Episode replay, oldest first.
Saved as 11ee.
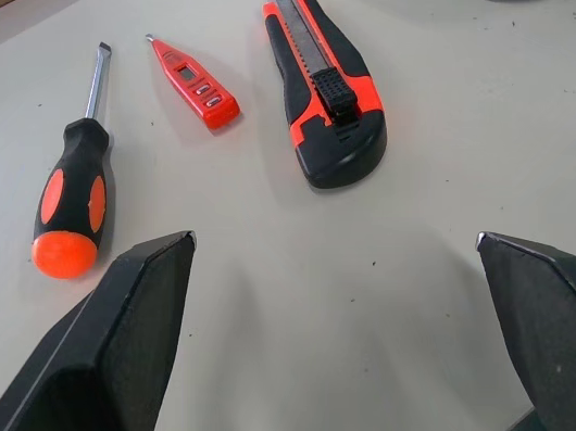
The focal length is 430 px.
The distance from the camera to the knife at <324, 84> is 0.158 metres.
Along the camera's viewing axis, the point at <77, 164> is 0.166 metres out.
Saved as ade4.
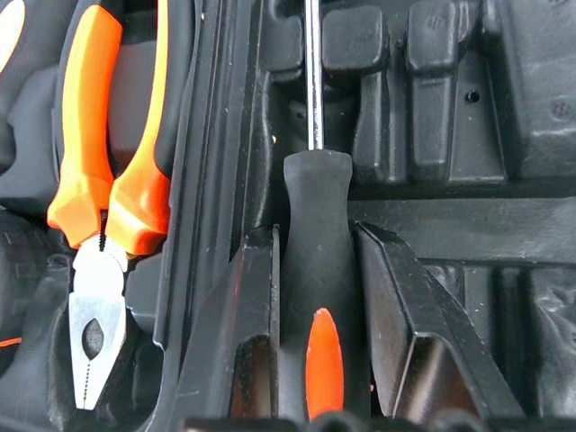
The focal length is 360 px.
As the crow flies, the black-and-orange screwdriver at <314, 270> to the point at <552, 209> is 0.068 metres.
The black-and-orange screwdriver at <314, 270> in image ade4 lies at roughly 0.079 metres from the camera.
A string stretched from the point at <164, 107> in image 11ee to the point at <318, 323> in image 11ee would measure 0.122 metres.
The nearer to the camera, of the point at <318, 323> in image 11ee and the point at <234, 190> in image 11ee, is the point at <318, 323> in image 11ee.
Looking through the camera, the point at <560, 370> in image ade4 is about 0.075 metres away.
